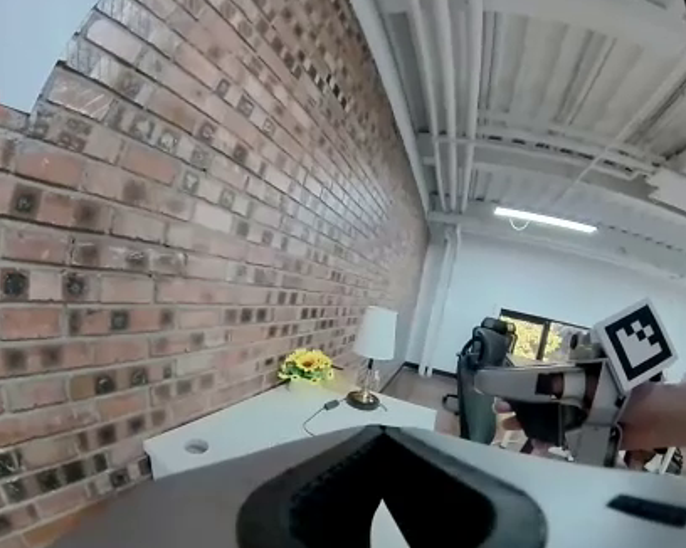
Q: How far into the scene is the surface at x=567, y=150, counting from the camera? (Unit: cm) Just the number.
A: 173.7
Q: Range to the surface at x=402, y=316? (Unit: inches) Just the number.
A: 123.0
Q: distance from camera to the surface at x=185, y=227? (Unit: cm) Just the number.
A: 53.4
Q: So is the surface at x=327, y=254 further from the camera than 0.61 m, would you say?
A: yes
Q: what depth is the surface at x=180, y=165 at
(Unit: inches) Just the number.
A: 19.4
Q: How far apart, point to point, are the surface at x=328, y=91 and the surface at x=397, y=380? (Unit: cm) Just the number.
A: 339.9
